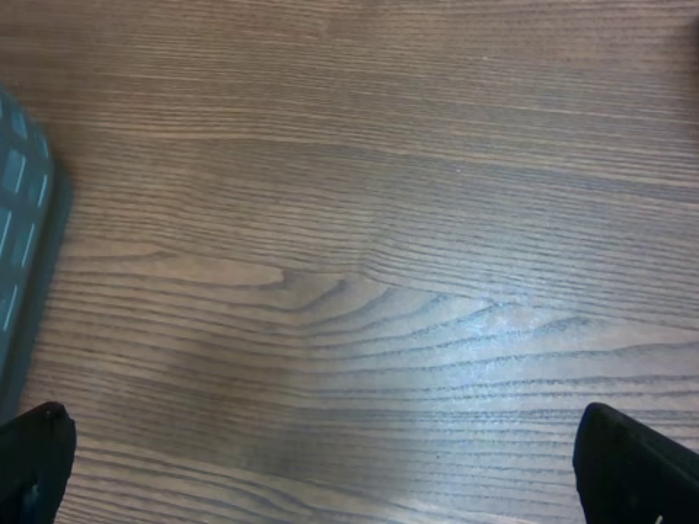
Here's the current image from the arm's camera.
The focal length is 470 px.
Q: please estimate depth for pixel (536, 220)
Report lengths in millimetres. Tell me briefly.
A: From where the picture was taken, pixel (536, 220) is about 309 mm away.
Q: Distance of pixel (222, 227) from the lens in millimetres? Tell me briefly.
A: The distance from the camera to pixel (222, 227) is 310 mm.
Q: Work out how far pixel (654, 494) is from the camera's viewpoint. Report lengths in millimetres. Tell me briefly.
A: The camera is separated from pixel (654, 494) by 71 mm.
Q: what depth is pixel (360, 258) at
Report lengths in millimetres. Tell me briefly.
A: Relative to the camera, pixel (360, 258) sits at a depth of 304 mm.
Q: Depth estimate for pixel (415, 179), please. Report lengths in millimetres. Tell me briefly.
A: The depth of pixel (415, 179) is 316 mm.
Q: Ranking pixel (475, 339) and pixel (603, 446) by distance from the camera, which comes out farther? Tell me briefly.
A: Between pixel (475, 339) and pixel (603, 446), the object deeper in the scene is pixel (475, 339).
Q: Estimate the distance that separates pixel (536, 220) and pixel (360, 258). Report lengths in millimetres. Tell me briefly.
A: In the real scene, pixel (536, 220) and pixel (360, 258) are separated by 114 mm, point to point.
